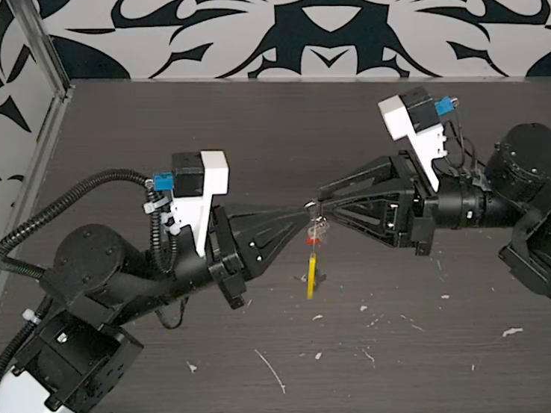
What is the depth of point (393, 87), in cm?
126.0
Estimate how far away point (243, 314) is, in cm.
90.7
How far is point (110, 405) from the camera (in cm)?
51.3
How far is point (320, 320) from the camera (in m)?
0.898
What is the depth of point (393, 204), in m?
0.524
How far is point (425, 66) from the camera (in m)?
1.263
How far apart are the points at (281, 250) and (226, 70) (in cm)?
75.9
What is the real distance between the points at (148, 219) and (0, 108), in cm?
71.3
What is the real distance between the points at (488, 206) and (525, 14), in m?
0.759
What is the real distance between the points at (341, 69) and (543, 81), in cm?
44.8
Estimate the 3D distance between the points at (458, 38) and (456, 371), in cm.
66.7
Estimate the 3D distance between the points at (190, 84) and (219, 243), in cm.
78.2
